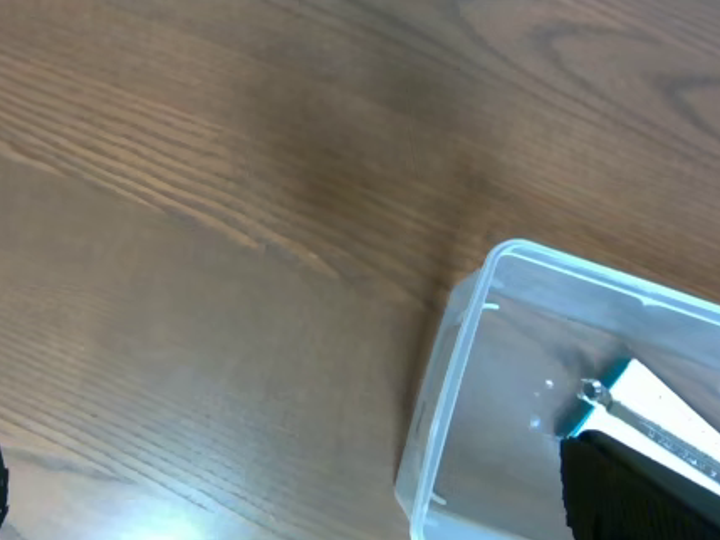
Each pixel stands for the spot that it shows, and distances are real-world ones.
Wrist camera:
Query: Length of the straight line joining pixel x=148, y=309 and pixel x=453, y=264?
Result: approx. 9 inches
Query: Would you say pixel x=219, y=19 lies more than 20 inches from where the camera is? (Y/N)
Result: N
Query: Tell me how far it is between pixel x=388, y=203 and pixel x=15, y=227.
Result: approx. 11 inches
